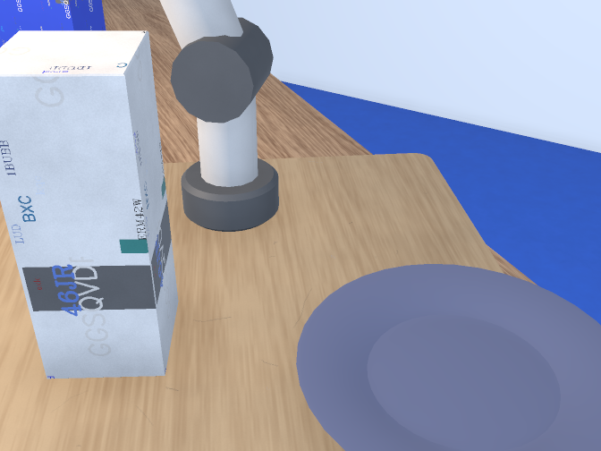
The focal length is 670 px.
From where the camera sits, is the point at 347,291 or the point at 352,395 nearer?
the point at 352,395

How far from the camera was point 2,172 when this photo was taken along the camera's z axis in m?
0.333

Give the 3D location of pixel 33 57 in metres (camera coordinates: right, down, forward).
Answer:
(-0.131, -0.082, 0.329)

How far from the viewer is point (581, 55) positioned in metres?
2.682

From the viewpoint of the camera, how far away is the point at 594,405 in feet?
1.243

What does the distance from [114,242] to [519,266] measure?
191.7 centimetres

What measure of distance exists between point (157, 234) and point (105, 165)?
0.070 metres

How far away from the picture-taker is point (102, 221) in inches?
13.80

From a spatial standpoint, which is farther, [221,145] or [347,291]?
[221,145]

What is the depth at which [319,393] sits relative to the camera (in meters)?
0.380

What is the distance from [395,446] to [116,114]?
0.221 meters

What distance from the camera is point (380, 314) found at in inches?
17.70

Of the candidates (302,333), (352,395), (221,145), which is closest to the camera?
(352,395)

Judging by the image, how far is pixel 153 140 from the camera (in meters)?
0.382

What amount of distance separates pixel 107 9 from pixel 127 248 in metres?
0.925

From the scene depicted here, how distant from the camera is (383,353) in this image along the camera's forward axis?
0.423 meters

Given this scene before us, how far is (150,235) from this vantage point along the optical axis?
36.9cm

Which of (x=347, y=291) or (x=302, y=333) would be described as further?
(x=347, y=291)

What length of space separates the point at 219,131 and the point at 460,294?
0.219m

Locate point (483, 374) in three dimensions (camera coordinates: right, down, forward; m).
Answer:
(0.112, 0.091, 0.408)

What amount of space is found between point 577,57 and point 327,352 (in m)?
2.644

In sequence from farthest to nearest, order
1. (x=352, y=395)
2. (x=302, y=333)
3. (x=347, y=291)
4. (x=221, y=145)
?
(x=221, y=145), (x=347, y=291), (x=302, y=333), (x=352, y=395)

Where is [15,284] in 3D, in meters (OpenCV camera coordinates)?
(-0.208, 0.043, 0.489)
